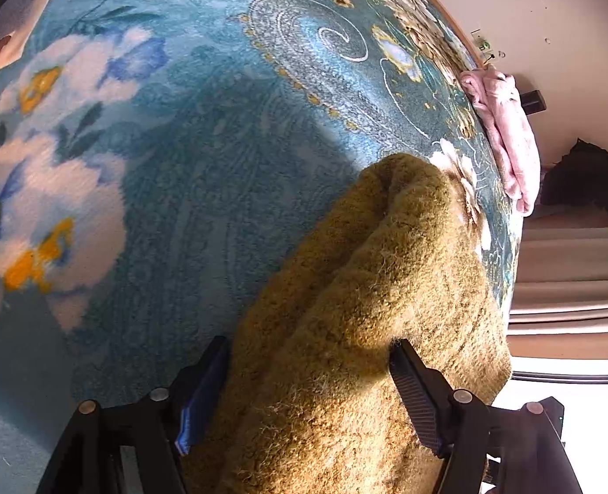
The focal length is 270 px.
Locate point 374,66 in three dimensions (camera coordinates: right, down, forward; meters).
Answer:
(0.066, -0.176, 0.211)

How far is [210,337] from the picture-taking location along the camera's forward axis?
112 mm

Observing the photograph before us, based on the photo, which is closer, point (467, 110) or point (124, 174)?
point (124, 174)

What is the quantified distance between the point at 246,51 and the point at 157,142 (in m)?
0.086

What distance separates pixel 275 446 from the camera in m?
0.074

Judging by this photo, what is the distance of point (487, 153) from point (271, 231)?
432 millimetres

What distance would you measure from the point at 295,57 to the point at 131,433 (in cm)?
22.0

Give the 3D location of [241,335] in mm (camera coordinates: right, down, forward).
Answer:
(-28, 39, 112)

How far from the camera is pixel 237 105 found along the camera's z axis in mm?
130

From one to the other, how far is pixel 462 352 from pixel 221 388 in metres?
0.130

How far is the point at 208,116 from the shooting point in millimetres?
121

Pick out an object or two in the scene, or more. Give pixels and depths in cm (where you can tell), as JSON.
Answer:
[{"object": "curtain", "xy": [585, 293]}, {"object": "folded mustard knit sweater", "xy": [374, 276], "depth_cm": 10.0}, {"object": "pink garment", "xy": [506, 135], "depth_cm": 35.3}, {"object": "teal floral blanket", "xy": [199, 144], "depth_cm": 11.8}]

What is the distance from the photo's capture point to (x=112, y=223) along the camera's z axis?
3.70 inches

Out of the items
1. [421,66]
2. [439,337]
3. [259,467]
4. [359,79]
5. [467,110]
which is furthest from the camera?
[467,110]

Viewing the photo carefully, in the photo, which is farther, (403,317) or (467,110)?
(467,110)

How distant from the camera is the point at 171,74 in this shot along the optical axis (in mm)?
109

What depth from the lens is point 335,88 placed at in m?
0.173

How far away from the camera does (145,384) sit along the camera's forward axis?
0.092m
